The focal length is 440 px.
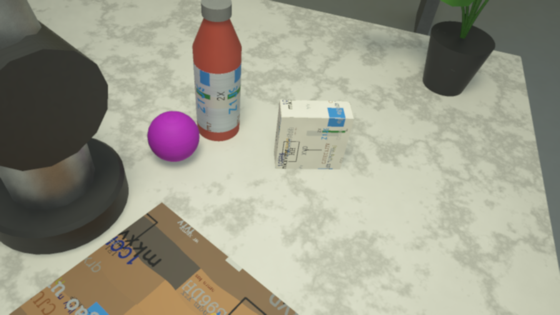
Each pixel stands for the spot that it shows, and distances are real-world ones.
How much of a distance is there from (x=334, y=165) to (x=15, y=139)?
0.321m

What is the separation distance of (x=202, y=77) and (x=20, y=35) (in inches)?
7.68

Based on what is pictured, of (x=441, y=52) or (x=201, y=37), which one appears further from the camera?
(x=441, y=52)

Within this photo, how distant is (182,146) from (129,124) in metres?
0.110

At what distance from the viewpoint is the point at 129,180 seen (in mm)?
480

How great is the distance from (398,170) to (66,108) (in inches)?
14.25

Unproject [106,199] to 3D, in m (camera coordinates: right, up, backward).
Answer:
(-0.164, -0.039, -0.417)

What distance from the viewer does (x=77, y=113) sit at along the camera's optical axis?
13.50 inches

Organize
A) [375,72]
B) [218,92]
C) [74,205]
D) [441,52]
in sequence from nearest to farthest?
[74,205] → [218,92] → [441,52] → [375,72]

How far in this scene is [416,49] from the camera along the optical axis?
2.362 feet

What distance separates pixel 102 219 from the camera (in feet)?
1.365

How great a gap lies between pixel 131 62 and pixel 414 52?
43.7 cm

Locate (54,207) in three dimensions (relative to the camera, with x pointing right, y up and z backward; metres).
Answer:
(-0.206, -0.045, -0.404)

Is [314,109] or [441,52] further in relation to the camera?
[441,52]

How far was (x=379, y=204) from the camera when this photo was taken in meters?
0.487

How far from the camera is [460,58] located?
579mm

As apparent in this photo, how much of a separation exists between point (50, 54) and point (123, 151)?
22.0 centimetres

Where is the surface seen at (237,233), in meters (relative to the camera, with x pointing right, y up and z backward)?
(-0.042, -0.076, -0.445)

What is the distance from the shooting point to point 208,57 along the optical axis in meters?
0.449

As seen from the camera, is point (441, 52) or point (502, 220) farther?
point (441, 52)

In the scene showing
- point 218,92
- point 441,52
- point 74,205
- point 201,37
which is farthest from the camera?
point 441,52

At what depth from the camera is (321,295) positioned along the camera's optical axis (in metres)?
0.406

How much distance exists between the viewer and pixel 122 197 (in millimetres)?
440
